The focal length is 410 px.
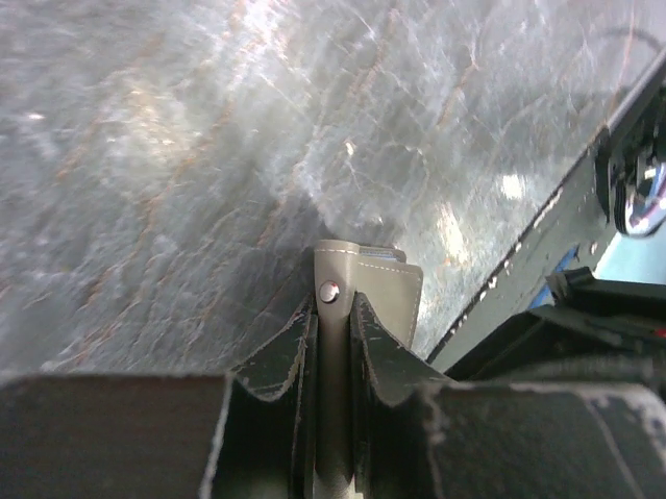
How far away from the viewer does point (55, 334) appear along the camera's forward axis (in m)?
0.104

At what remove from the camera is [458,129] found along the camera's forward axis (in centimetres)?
19.1

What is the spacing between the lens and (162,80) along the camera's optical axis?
0.107 meters

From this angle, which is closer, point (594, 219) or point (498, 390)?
point (498, 390)

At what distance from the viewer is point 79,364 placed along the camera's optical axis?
0.109 metres

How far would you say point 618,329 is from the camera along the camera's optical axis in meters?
0.109

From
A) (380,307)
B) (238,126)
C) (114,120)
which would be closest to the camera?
(114,120)

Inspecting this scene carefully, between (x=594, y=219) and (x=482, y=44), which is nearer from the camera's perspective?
(x=482, y=44)

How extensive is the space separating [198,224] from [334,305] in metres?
0.048

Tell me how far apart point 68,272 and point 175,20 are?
7.0 cm

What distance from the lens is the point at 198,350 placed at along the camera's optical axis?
5.14 inches

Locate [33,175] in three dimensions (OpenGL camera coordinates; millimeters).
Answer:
(-69, 17, -94)

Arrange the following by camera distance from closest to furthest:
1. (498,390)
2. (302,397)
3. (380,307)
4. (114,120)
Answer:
(498,390) < (302,397) < (114,120) < (380,307)

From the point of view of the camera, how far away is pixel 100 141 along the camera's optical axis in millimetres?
101

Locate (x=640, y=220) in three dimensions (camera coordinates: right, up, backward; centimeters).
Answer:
(28.0, 2.7, -36.4)

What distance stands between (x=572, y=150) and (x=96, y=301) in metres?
0.297

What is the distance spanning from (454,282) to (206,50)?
6.42 inches

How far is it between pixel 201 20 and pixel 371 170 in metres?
0.078

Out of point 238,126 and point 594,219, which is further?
point 594,219

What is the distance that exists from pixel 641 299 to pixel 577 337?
0.035 meters

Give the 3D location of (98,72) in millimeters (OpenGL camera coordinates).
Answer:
(-56, 42, -97)

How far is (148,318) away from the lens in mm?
118

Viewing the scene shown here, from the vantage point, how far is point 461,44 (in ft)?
0.586
